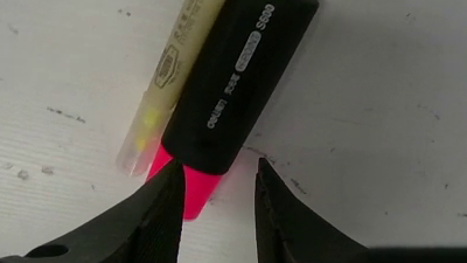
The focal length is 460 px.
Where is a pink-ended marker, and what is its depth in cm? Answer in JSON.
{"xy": [265, 16], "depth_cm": 12.9}
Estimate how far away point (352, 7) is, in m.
0.134
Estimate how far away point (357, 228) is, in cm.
19.1
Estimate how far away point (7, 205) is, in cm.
23.5
